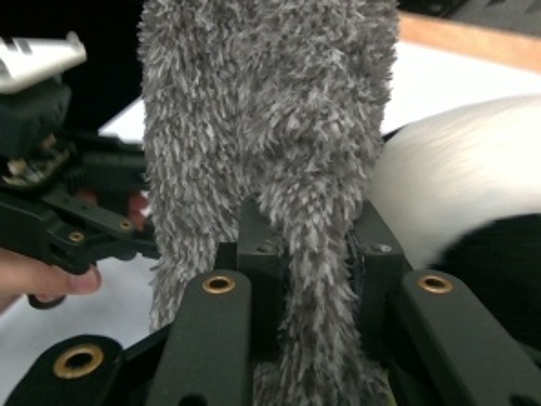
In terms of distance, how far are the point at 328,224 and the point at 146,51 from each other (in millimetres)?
71

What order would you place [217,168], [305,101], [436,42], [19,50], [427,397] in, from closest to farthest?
1. [427,397]
2. [305,101]
3. [217,168]
4. [19,50]
5. [436,42]

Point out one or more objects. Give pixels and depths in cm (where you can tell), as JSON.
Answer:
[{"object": "toy", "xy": [523, 162]}, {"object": "grey cloth", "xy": [266, 99], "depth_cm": 9.3}]

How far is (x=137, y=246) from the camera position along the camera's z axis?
202 mm

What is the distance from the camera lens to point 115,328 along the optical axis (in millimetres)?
300

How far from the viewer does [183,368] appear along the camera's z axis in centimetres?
5.3

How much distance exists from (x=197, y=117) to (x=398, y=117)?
264mm

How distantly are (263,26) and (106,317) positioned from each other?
281 millimetres

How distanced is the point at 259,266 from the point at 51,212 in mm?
159

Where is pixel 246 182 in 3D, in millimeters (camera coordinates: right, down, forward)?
(-6, -5, 105)

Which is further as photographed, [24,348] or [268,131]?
[24,348]

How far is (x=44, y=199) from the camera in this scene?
0.650ft

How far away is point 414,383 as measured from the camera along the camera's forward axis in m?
0.066

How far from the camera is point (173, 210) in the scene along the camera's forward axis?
0.116m

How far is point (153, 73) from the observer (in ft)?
0.360

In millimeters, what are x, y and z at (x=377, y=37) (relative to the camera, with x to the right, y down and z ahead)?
(25, -38, 91)

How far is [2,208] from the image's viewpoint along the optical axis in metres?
0.189

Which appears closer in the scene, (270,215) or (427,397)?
(427,397)
